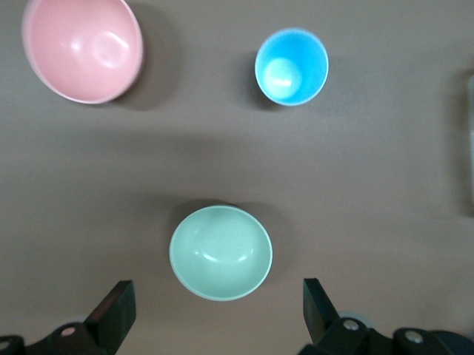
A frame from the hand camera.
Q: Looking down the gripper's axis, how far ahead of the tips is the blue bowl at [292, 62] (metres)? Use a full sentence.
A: Looking down the gripper's axis, the fingertips are behind the blue bowl at [292, 62] by 0.217 m.
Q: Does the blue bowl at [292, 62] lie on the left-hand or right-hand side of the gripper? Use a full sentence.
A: The blue bowl at [292, 62] is positioned to the gripper's right.
